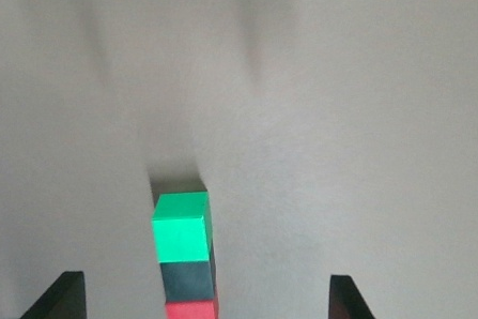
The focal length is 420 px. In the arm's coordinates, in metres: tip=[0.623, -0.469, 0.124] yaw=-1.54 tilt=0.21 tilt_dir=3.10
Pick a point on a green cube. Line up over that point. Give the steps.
Green cube: at (181, 227)
Spot straight below the gripper: (221, 180)
Offset right in the picture ≈ -0.022 m
Offset up in the picture ≈ -0.011 m
Picture right, in the arm's axes = (cos(yaw), sin(yaw)) = (cos(-1.54), sin(-1.54)) = (0.031, -1.000)
Picture up, in the arm's axes = (-sin(yaw), cos(yaw)) = (1.000, 0.031)
Move = offset right × picture right + offset up × picture up = -0.022 × (0.031, -1.000) + (-0.011) × (1.000, 0.031) = (-0.012, 0.022) m
Target = tip + move = (0.623, -0.469) + (-0.012, 0.022) = (0.611, -0.447) m
Distance to move = √((-0.012)² + 0.022²) = 0.025 m
Already lined up (within 0.02 m)? 0.025 ≥ 0.02, so no
